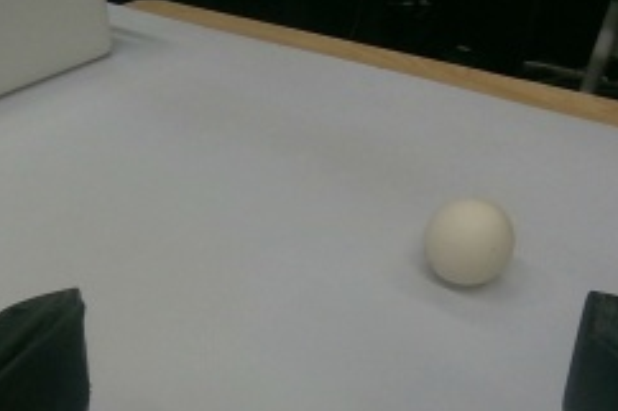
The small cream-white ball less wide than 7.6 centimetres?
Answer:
Yes
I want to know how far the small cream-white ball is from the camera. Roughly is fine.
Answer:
24 centimetres
